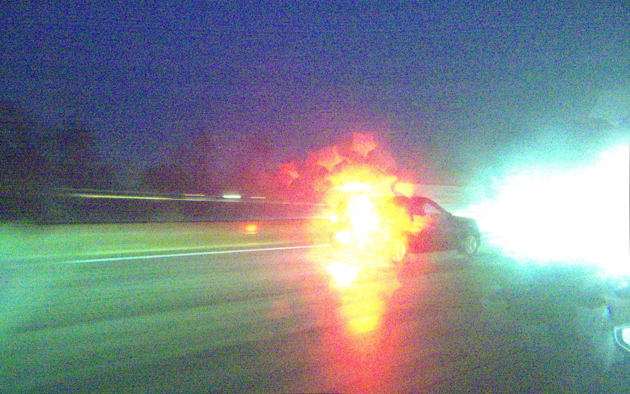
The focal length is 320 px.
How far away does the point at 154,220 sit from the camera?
31.8 ft

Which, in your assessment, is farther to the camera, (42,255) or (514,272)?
(42,255)

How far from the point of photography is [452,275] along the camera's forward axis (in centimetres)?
656

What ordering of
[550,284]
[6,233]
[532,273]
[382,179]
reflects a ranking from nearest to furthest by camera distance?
[550,284] → [532,273] → [6,233] → [382,179]

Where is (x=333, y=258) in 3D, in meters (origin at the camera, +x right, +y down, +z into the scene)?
(0.34, 1.23, 6.97)

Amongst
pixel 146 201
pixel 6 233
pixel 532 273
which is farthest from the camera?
pixel 146 201

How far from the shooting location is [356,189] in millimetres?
30687

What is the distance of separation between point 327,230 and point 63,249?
277 inches

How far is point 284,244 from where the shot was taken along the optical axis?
6534mm

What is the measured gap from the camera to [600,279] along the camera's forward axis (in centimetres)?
635

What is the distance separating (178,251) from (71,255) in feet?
8.59

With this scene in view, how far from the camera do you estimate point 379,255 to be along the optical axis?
828 cm

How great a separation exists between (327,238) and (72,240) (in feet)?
23.0

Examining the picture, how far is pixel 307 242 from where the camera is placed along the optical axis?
6504mm

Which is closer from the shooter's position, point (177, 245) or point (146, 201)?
point (177, 245)

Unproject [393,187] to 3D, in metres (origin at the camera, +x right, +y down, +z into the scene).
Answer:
(7.20, -1.09, 30.66)

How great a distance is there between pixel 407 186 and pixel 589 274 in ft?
82.9

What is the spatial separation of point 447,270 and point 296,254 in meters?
3.22

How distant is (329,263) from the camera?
6892 mm

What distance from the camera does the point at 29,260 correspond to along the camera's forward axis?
7405 millimetres

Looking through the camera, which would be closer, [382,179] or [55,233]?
[55,233]

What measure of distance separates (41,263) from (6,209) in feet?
5.38

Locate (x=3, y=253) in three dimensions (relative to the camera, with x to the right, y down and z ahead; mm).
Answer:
(-7634, 1259, 7847)
